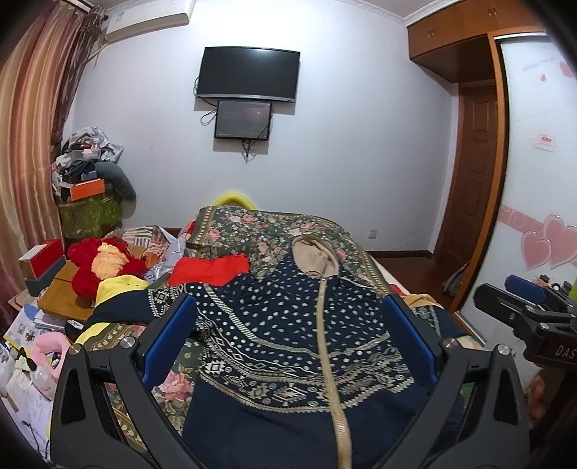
does the red plush toy sit further than 24 centimeters away from the lens
Answer:
Yes
What distance is the folded red cloth from the camera at?
Answer:
61.8 centimeters
At what distance from the camera does the yellow garment at <118, 289> appear?
Answer:
46.6 centimeters
Locate the navy hooded jacket and estimate the distance from the camera (cm).
Answer:
<299, 346>, 38.6 centimeters
